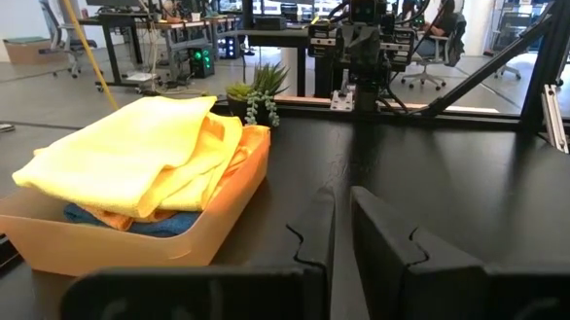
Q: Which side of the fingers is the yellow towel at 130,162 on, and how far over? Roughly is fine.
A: The lateral offset of the yellow towel at 130,162 from the gripper fingertips is 8 inches left.
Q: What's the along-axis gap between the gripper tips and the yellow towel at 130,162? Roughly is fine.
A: Looking down the gripper's axis, the fingertips are behind the yellow towel at 130,162 by 8 inches.
